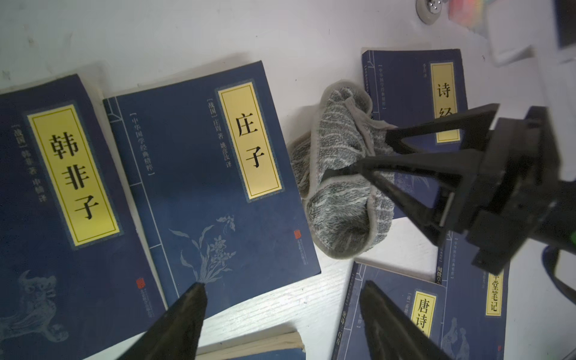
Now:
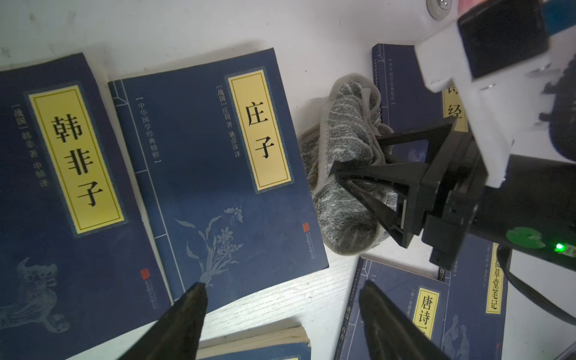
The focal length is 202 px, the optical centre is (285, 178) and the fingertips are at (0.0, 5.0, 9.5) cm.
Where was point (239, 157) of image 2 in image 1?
[230, 167]
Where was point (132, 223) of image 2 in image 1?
[127, 235]
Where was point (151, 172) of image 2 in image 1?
[145, 184]
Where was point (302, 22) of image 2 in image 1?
[290, 33]
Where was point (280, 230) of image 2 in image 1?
[272, 238]
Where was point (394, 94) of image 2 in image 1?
[385, 99]
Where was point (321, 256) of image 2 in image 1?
[313, 263]
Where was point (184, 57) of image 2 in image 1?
[175, 72]
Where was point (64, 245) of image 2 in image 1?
[62, 257]
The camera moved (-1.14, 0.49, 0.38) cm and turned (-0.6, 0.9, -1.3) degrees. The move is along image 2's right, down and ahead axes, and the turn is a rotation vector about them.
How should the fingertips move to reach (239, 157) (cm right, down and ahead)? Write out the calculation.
In image 1: (230, 167)
Lens distortion: small
Without the rotation = (230, 167) rotated by (0.6, -0.9, 1.3) degrees = (227, 164)
Parallax in x = 227 - 239 = -12 px
Pixels from centre = 227 - 285 = -58 px
Depth = (focal length · move right - pixels from centre · move ahead) / parallax = (202 · (-1.14) - (-58) · 0.38) / (-12) = (-230.28 - (-22.04)) / (-12) = -208.24 / (-12) = 17.4 cm
Right of the camera ≈ -4.0 cm
Down from the camera ≈ -1.6 cm
From the fingertips = (right, down, depth) - fingertips = (-4.0, -1.6, 17.4) - (0.0, 5.0, 9.5) = (-4.0, -6.6, 7.9) cm
Is that point where the fingertips would close? no
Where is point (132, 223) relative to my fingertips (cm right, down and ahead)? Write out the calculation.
In image 1: (127, 235)
Lens distortion: small
Without the rotation = (127, 235) rotated by (0.6, -0.9, 1.3) degrees = (121, 230)
Parallax in x = 121 - 132 = -11 px
Pixels from centre = 121 - 285 = -164 px
Depth = (focal length · move right - pixels from centre · move ahead) / parallax = (202 · (-1.14) - (-164) · 0.38) / (-11) = (-230.28 - (-62.32)) / (-11) = -167.96 / (-11) = 15.3 cm
Right of the camera ≈ -11.7 cm
Down from the camera ≈ 3.3 cm
From the fingertips = (right, down, depth) - fingertips = (-11.7, 3.3, 15.3) - (0.0, 5.0, 9.5) = (-11.7, -1.7, 5.8) cm
Is that point where the fingertips would close? no
